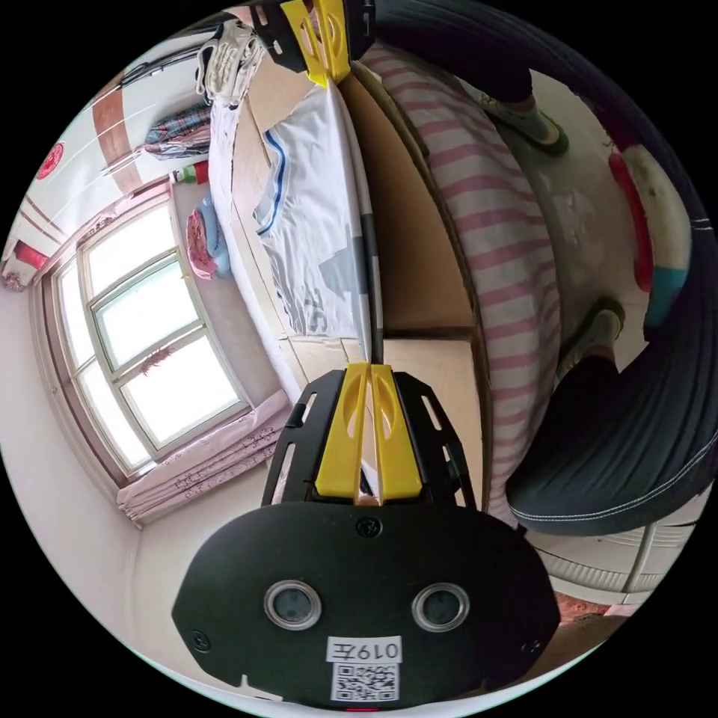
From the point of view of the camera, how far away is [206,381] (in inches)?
88.28

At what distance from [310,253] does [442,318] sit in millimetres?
276

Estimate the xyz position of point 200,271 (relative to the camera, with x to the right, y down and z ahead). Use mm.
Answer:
(-1513, -874, 1498)

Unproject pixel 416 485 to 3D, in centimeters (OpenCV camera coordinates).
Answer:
(1.8, 4.1, 6.3)

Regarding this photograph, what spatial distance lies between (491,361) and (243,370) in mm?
2593

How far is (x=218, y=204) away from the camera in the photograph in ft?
3.676

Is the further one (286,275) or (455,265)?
(286,275)

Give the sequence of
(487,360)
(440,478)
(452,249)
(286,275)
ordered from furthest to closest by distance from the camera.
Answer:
(286,275)
(487,360)
(452,249)
(440,478)

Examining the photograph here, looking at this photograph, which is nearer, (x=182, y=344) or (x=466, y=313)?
(x=466, y=313)

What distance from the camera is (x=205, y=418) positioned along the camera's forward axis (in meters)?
2.221

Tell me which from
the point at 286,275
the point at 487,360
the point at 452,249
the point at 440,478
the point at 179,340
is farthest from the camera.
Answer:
the point at 179,340

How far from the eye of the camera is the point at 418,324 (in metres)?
0.240

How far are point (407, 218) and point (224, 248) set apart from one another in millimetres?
2039

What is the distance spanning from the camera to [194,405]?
2189mm

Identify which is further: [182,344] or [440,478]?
[182,344]

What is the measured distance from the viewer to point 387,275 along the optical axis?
238 millimetres

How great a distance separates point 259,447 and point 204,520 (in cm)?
121.6

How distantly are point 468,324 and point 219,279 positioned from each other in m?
2.586

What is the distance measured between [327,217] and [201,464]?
2.852 m

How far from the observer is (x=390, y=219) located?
0.624ft

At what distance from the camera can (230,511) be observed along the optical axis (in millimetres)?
1750

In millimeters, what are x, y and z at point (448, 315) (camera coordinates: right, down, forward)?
(87, -50, 201)

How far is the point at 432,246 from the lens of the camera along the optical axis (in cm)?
17.2
